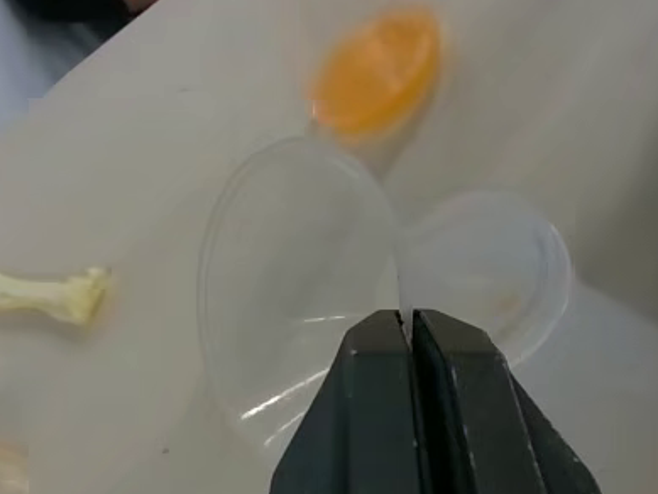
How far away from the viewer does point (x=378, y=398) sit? 0.068 metres
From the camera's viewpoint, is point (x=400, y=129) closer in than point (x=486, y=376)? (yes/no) No
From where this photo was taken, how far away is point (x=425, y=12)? 0.431 metres
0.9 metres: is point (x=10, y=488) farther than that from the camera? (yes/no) No
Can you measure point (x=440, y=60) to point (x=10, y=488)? 0.375 metres
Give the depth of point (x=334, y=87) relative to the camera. 0.431 metres
